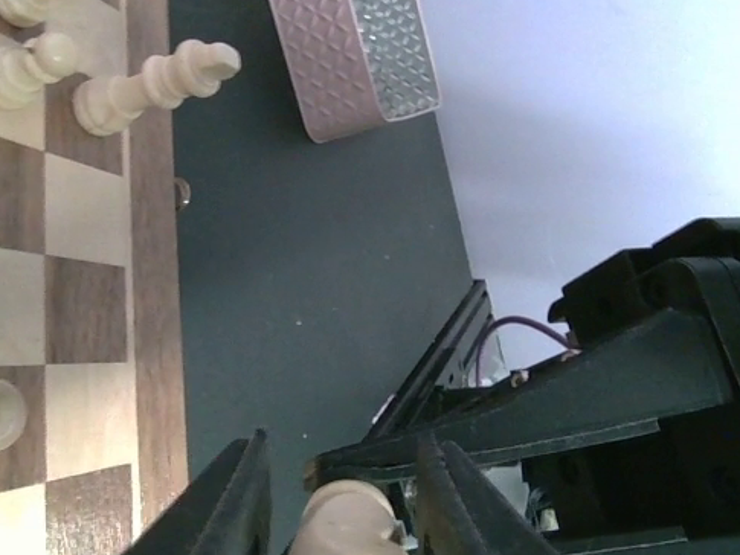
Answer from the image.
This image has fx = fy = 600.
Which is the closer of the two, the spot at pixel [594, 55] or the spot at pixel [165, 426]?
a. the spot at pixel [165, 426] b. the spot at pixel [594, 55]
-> a
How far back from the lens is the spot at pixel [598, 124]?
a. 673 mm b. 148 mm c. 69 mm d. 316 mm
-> a
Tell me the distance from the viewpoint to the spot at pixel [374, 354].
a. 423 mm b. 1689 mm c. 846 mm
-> a
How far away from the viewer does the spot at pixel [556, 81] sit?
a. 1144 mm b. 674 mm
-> b
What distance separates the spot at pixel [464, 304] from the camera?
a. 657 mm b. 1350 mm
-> a
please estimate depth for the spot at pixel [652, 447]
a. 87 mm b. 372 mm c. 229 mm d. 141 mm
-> d
